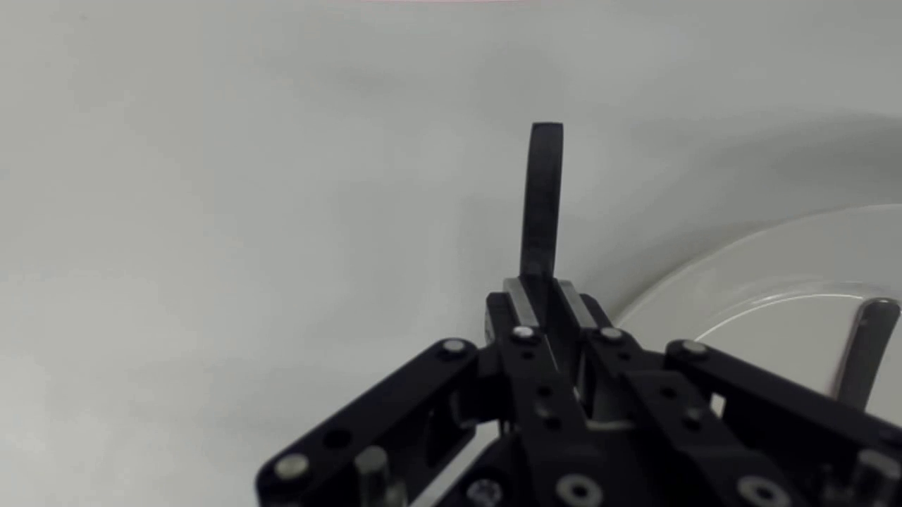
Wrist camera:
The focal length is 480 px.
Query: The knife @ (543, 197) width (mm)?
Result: 12 millimeters
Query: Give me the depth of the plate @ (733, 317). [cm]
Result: The plate @ (733, 317) sits about 23.2 centimeters away.
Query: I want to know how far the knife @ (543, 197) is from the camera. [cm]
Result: 16.4 centimeters, roughly.
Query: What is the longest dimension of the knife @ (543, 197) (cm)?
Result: Estimated 5.4 centimeters.
